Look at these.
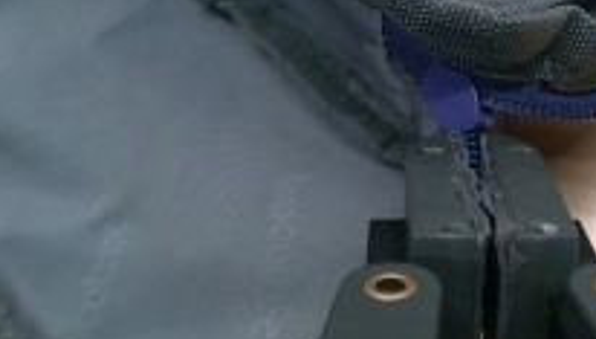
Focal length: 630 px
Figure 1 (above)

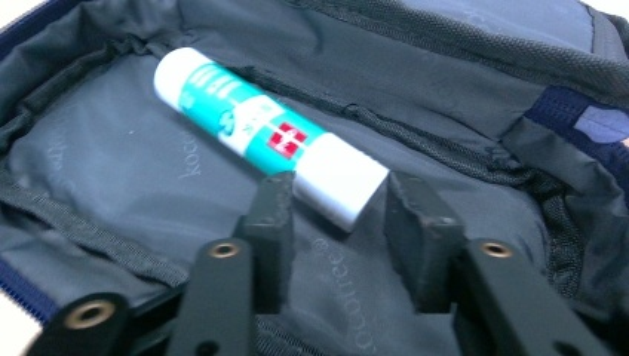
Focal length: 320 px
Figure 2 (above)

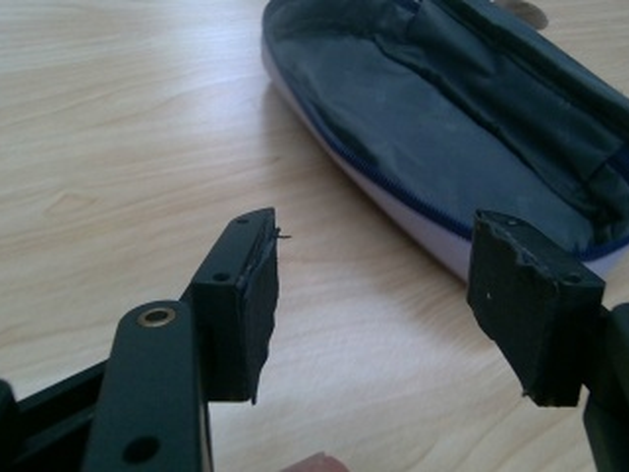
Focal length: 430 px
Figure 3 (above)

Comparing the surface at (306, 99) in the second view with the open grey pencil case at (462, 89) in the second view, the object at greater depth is the surface at (306, 99) in the second view.
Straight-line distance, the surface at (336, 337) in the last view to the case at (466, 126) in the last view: 15 cm.
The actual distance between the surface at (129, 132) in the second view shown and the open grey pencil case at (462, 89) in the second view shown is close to 13 cm.
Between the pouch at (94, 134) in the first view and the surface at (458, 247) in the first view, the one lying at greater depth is the pouch at (94, 134) in the first view.
